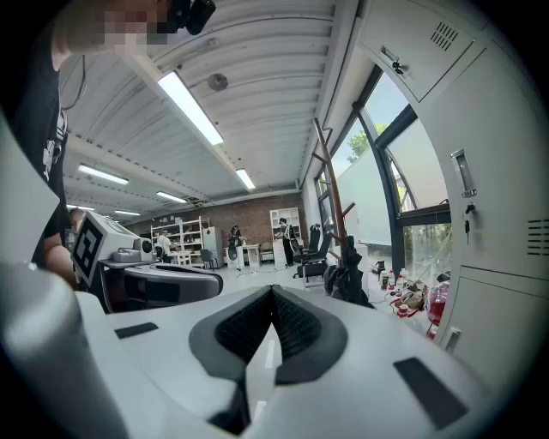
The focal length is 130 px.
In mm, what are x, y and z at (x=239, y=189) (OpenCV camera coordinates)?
(-1273, -1136, 4553)

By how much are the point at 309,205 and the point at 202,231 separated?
3.776 metres

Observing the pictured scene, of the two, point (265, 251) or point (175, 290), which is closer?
point (175, 290)

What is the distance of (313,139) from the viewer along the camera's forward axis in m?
2.121

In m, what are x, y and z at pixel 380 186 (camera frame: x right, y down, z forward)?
(1.250, -0.411, 1.262)

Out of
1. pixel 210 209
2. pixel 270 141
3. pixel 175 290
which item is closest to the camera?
pixel 175 290

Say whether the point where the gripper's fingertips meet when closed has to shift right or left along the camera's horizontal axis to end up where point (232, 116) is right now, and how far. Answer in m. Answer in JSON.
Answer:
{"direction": "left", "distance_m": 0.628}

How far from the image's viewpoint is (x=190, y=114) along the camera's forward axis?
104.8 centimetres

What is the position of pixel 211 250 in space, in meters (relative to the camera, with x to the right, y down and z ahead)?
(-2.203, 1.033, 4.197)

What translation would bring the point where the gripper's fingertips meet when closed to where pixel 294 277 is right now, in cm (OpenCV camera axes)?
(45.7, 122.5, 268.5)

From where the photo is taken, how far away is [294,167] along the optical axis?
11.465ft

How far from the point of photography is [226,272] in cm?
369.4

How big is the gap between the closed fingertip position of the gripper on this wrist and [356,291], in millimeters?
564

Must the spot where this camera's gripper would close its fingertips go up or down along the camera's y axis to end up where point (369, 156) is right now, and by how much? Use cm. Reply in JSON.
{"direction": "up", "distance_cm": 88.2}

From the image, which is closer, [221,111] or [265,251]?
[221,111]

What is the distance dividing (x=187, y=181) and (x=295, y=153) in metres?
3.120

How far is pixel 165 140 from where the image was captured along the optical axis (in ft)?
5.423

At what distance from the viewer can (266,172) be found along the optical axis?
3.644m

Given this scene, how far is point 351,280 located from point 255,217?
4.228 metres

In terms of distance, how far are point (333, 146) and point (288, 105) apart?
1.183 metres

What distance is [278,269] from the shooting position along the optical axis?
354.7 centimetres

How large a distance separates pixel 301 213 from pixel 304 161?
1.859m

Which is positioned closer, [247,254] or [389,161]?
[389,161]

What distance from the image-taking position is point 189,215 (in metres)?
4.655

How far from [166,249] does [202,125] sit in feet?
10.832

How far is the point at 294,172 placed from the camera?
3.838 meters

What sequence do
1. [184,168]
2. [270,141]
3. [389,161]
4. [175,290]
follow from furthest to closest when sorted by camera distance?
[184,168] → [270,141] → [389,161] → [175,290]
